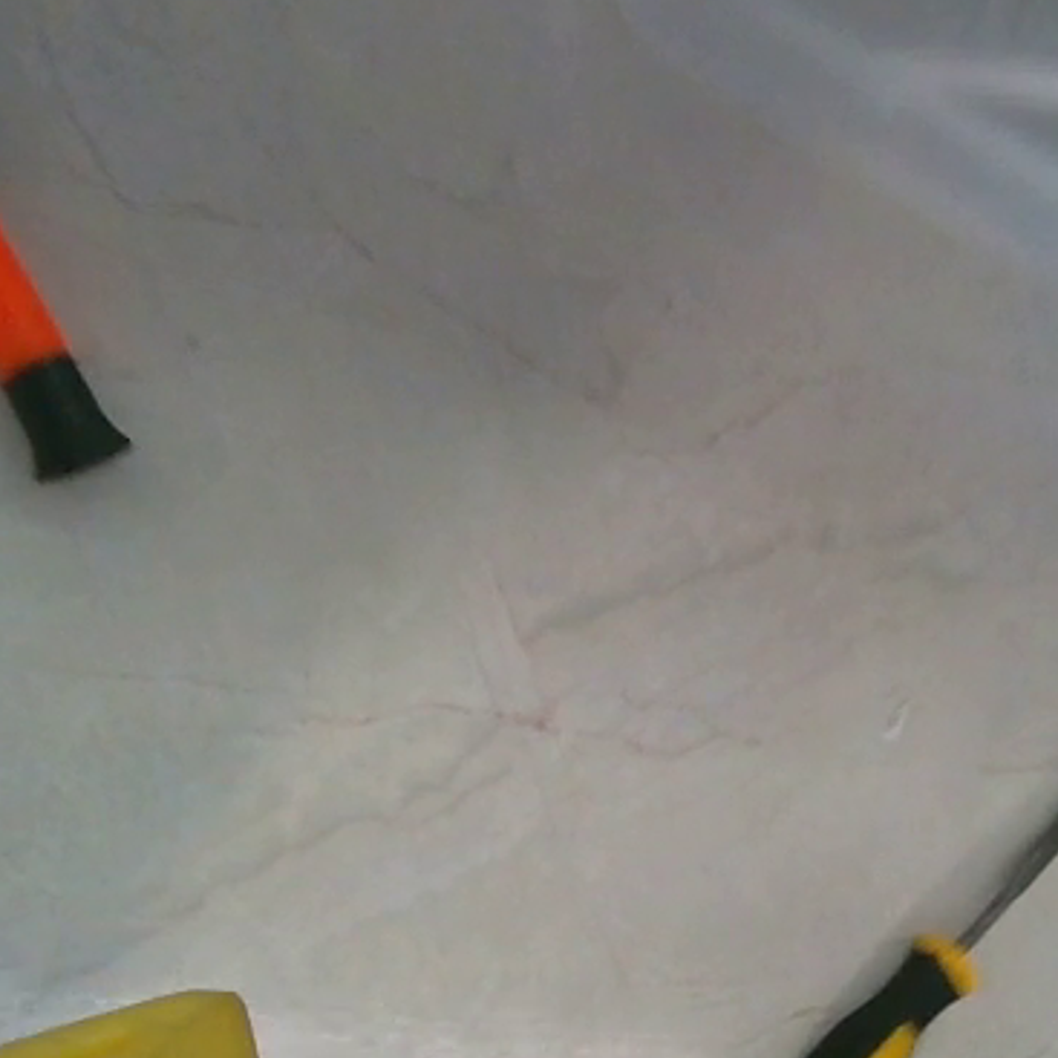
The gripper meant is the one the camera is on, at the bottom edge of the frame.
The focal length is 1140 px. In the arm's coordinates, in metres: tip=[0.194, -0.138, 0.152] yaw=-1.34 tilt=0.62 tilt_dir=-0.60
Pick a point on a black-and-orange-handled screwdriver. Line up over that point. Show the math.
Black-and-orange-handled screwdriver: at (866, 1053)
Where the gripper would land: (331, 782)
Offset right in the image ≈ 0.114 m
Offset up in the image ≈ -0.071 m
Image right, in the arm's axes = (cos(yaw), sin(yaw)) = (cos(-1.34), sin(-1.34)) = (0.229, -0.973)
Image up, in the arm's axes = (-sin(yaw), cos(yaw)) = (0.973, 0.229)
Move = offset right · image right + offset up · image up = 0.114 · (0.229, -0.973) + (-0.071) · (0.973, 0.229) = (-0.043, -0.127) m
Target = tip + move = (0.194, -0.138) + (-0.043, -0.127) = (0.151, -0.265) m
Distance to move = √((-0.043)² + (-0.127)²) = 0.134 m
Lined up before the move (within 0.02 m)? 0.134 ≥ 0.02, so no
